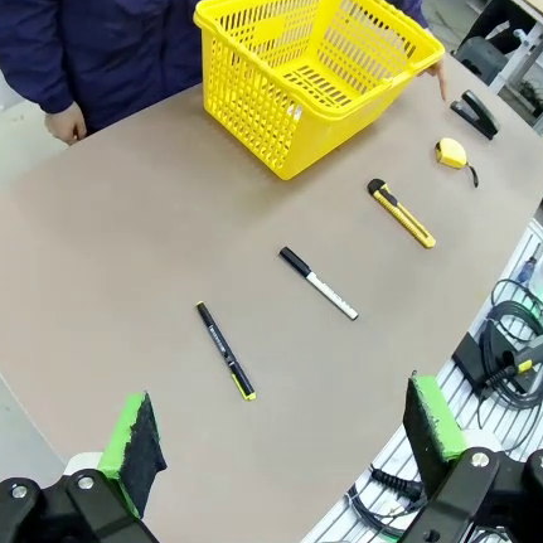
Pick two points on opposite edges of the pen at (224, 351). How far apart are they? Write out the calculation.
Real size ~ 13.4 cm
Opposite edges: (197, 303), (252, 400)
Size in pixels = sqrt((252 - 197)**2 + (400 - 303)**2) = 112 px
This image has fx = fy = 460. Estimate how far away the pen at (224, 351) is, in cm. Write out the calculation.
Depth = focal length * real size / size in pixels = 460 * 13.4 / 112 = 55.0 cm
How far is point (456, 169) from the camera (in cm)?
80.8
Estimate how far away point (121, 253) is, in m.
0.568
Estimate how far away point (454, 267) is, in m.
0.690
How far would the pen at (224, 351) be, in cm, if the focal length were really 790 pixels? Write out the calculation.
Depth = focal length * real size / size in pixels = 790 * 13.4 / 112 = 94.5 cm
